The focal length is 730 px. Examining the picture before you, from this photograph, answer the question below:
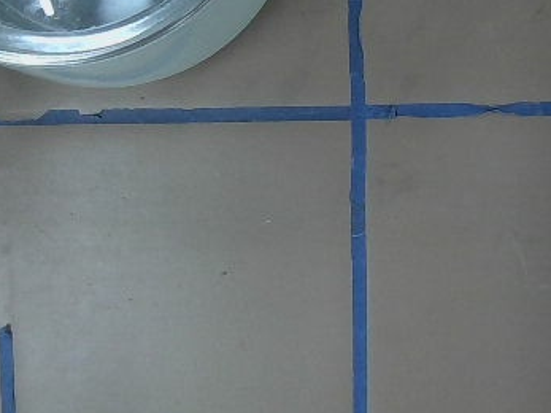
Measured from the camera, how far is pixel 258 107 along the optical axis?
1.635 ft

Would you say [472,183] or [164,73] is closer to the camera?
[164,73]

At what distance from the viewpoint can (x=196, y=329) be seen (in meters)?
0.52

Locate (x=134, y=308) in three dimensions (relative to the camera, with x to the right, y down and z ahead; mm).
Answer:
(-97, 70, 521)

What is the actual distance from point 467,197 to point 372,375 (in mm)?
140

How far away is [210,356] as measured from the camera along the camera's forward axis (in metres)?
0.52

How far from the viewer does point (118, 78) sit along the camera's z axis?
16.94 inches

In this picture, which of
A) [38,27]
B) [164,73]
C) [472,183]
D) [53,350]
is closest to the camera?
[38,27]

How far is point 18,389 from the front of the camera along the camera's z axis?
0.53 m

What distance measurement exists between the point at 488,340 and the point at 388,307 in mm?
74

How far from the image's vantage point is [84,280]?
1.710 feet

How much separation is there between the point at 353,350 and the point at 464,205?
0.13 metres

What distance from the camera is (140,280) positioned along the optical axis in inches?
20.41

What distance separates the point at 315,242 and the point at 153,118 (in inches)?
5.47

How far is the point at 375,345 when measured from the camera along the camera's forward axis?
51.2cm

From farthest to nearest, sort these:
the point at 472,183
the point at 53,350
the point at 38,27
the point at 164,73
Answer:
the point at 53,350 > the point at 472,183 > the point at 164,73 > the point at 38,27

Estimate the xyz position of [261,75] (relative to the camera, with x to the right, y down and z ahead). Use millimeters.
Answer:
(-10, -89, 496)

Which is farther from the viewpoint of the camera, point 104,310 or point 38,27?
point 104,310

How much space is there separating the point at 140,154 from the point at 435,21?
22.0cm

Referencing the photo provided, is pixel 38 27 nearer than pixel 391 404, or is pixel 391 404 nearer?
pixel 38 27

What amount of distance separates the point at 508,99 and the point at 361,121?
0.10 m

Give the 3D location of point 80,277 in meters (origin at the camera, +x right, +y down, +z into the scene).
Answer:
(-0.134, 0.048, 0.521)

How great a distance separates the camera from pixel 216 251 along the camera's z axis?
512mm
